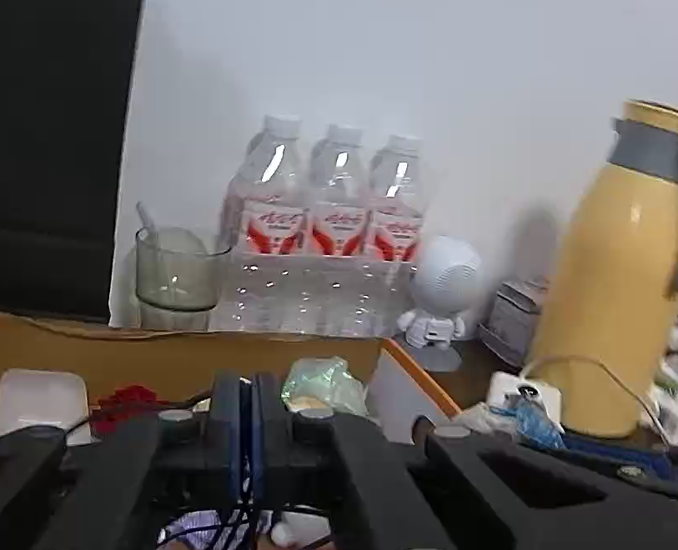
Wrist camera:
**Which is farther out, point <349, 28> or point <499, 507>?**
point <349, 28>

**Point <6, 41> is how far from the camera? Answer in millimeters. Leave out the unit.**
362

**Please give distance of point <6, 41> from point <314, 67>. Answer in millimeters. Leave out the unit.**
286

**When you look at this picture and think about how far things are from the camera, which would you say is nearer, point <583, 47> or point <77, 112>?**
point <77, 112>

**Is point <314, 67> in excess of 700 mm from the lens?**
no

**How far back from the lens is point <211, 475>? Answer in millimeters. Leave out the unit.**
94

